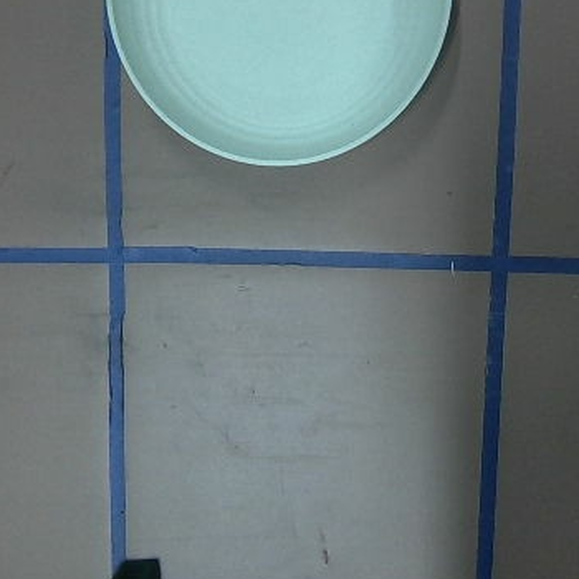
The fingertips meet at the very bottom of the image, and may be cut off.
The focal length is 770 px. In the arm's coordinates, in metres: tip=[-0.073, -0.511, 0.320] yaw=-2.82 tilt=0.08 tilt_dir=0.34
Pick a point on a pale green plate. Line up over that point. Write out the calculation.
Pale green plate: at (278, 25)
Spot straight below the gripper: (395, 336)
Offset right in the image: about -0.069 m
Offset up in the image: about 0.191 m
Image right, in the arm's axes = (cos(yaw), sin(yaw)) = (cos(-2.82), sin(-2.82)) = (-0.949, -0.316)
Image up, in the arm's axes = (-sin(yaw), cos(yaw)) = (0.316, -0.949)
Move = offset right * image right + offset up * image up = -0.069 * (-0.949, -0.316) + 0.191 * (0.316, -0.949) = (0.126, -0.159) m
Target = tip + move = (-0.073, -0.511) + (0.126, -0.159) = (0.053, -0.670) m
Distance to move = sqrt(0.126^2 + (-0.159)^2) = 0.203 m
Lined up already (within 0.02 m)? 0.203 >= 0.02, so no
